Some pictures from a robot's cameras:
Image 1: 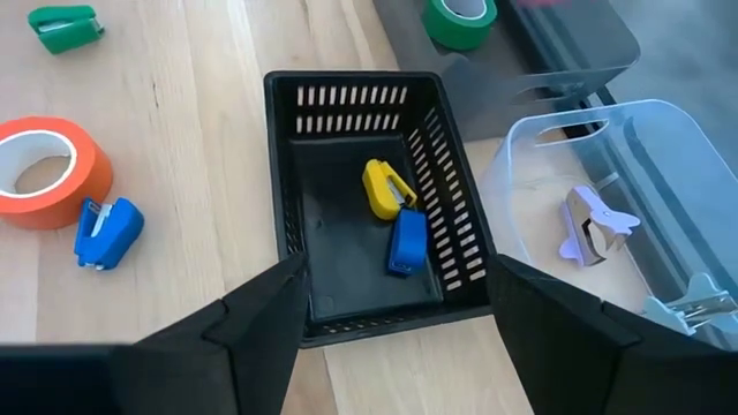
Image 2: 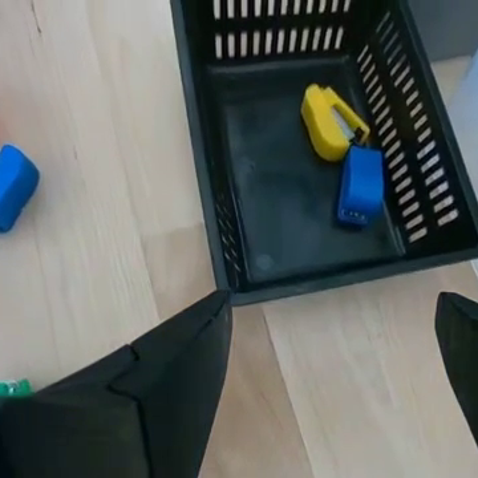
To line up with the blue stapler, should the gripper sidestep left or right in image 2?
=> Left
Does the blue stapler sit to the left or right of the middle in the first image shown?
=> Left
